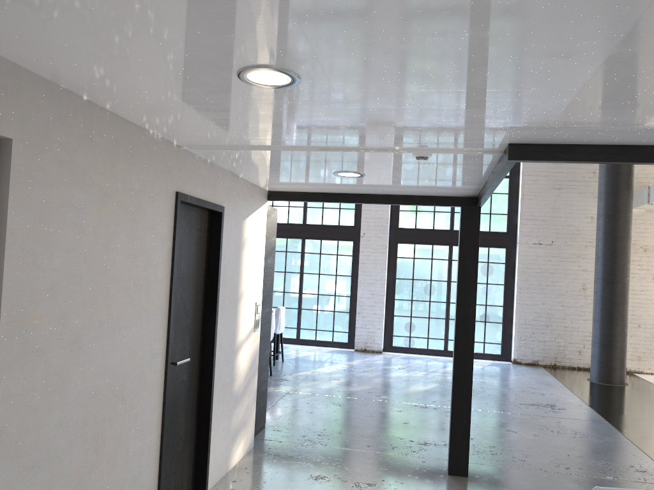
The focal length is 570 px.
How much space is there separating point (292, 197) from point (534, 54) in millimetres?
3491

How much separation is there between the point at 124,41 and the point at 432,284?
10.1 meters

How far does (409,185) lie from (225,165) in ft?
4.56

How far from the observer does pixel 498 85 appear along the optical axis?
1947 mm

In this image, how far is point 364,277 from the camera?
1126 centimetres

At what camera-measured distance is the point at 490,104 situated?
2.18 meters

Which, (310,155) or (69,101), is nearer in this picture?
(69,101)

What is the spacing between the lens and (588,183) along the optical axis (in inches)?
416

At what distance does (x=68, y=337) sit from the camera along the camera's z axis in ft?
7.73

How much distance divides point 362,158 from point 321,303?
28.0 ft

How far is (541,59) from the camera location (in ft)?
5.56

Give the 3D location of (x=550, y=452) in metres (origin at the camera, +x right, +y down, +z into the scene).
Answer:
(2.11, 1.87, 5.33)

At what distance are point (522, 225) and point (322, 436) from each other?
6.90 metres

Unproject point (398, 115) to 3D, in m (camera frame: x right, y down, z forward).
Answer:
(0.30, -0.58, 2.39)

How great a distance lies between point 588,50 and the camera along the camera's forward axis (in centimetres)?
162

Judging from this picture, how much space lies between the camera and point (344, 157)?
3.37 meters

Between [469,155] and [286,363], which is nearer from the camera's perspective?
[469,155]

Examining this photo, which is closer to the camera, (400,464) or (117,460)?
(117,460)

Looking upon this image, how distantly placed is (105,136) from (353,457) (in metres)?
3.49

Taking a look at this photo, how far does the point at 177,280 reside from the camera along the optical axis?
3490 mm

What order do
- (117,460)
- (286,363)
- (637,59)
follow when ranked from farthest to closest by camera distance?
(286,363)
(117,460)
(637,59)

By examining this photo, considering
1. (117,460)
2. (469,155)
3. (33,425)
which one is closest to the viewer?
(33,425)

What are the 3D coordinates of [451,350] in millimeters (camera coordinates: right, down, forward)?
(2460, 1920, 11215)
